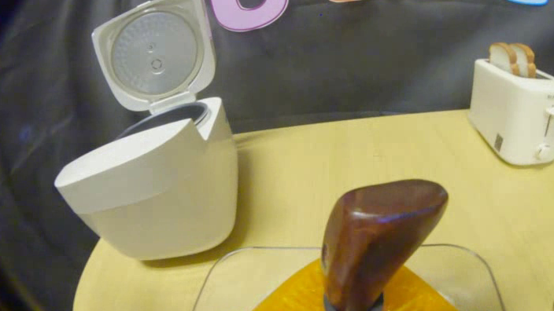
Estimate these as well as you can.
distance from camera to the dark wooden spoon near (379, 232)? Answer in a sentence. The distance between the lens and the dark wooden spoon near (379, 232) is 5.8cm.
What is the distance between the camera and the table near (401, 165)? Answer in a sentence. From the viewpoint of this photo, the table near (401, 165) is 39.3cm away.
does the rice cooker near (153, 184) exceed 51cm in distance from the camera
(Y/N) N
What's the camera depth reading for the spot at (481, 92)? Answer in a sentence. The spot at (481, 92) has a depth from the camera of 36.7cm.
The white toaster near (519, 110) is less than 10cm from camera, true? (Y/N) N
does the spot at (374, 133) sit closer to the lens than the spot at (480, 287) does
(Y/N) N
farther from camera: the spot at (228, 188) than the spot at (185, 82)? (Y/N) N
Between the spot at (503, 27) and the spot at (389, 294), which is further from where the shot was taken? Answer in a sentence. Between the spot at (503, 27) and the spot at (389, 294), the one that lies farther from the camera is the spot at (503, 27).
